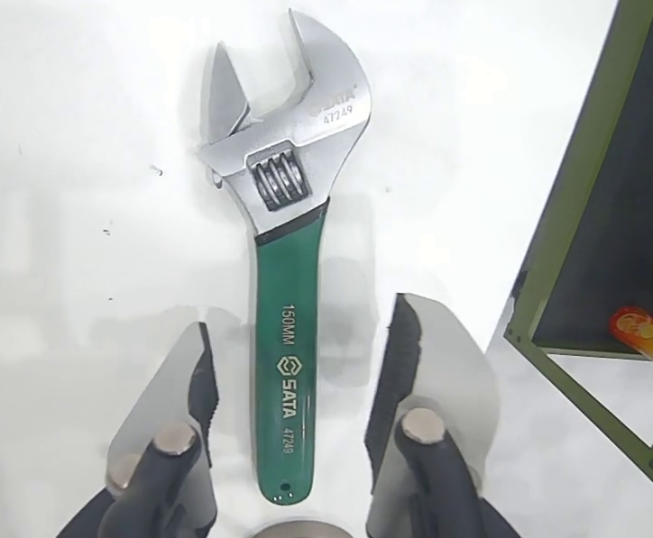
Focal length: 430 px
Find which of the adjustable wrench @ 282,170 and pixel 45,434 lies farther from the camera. Pixel 45,434.
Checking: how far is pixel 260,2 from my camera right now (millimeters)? Roughly 104 millimeters.
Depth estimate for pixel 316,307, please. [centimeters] Roughly 12.3 centimeters.
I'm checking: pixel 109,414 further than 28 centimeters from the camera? No.
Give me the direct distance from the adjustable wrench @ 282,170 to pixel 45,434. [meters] Roughly 0.123 meters.
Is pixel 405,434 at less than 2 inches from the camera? No.
